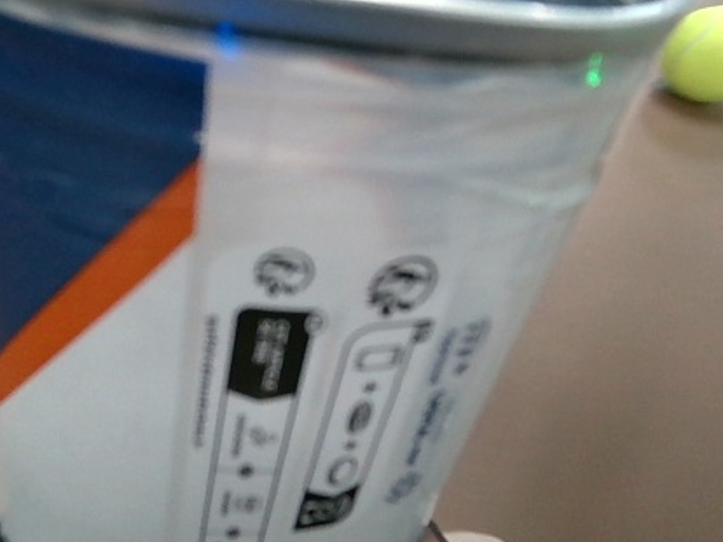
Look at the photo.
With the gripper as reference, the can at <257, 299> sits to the right.
